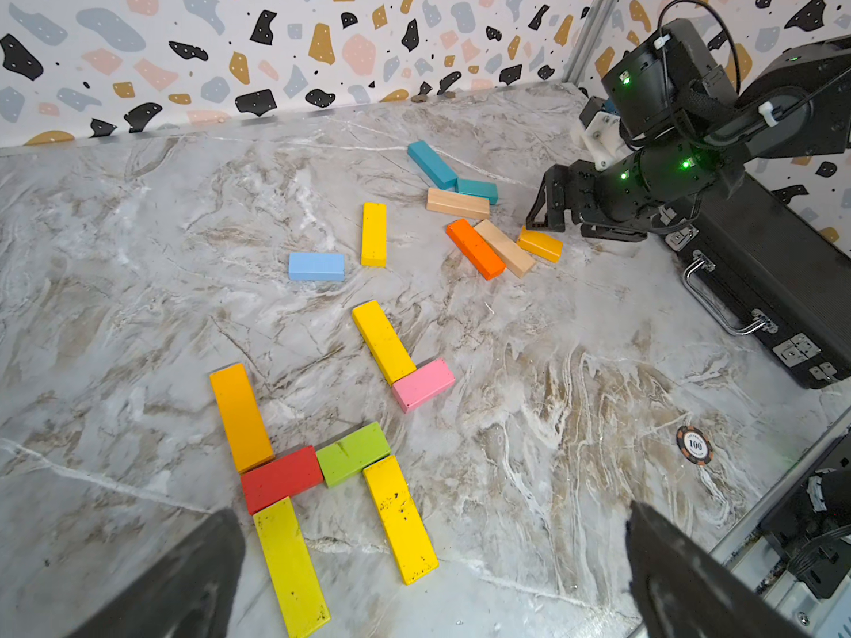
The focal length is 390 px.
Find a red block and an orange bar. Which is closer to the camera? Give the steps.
Red block: pixel (287, 476), depth ~ 32.3 cm
Orange bar: pixel (467, 239), depth ~ 50.0 cm
Compare the depths: 32.3 < 50.0
Closer to the camera: red block
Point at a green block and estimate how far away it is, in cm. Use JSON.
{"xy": [360, 449], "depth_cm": 34.5}
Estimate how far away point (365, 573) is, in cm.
31.1
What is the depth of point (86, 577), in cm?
27.7
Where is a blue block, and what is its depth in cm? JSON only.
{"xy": [422, 152], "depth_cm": 57.4}
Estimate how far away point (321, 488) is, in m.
0.336
